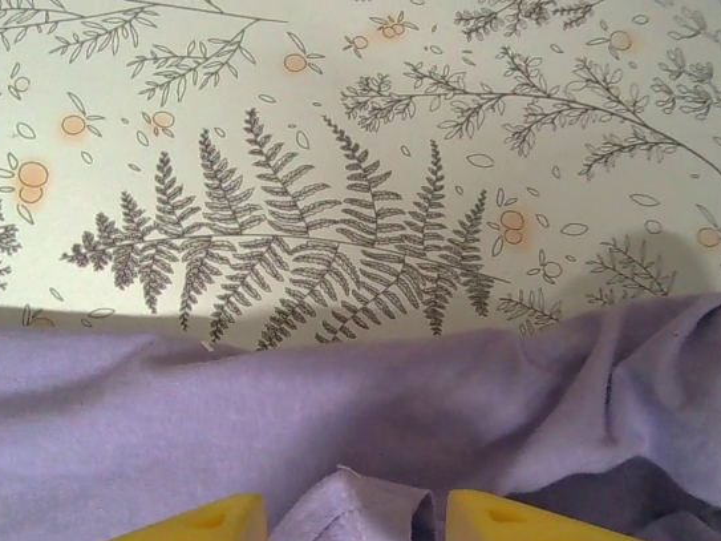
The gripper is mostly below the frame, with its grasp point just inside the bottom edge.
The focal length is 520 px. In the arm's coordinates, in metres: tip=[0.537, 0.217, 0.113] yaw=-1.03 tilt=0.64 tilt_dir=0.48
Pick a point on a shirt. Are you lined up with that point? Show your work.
Shirt: pixel (360, 525)
Spot straight below the gripper: (346, 486)
Gap right in the picture ≈ 0.003 m
Gap up in the picture ≈ -0.010 m
Picture right, in the arm's axes = (cos(yaw), sin(yaw)) = (cos(-1.03), sin(-1.03)) = (0.515, -0.857)
Picture up, in the arm's axes = (-sin(yaw), cos(yaw)) = (0.857, 0.515)
Move = gap right × picture right + gap up × picture up = 0.003 × (0.515, -0.857) + (-0.010) × (0.857, 0.515) = (-0.007, -0.008) m
New position = tip + move = (0.537, 0.217) + (-0.007, -0.008) = (0.530, 0.209) m
Distance to move = √((-0.007)² + (-0.008)²) = 0.011 m
Lined up (within 0.02 m)? 0.011 < 0.02, so yes
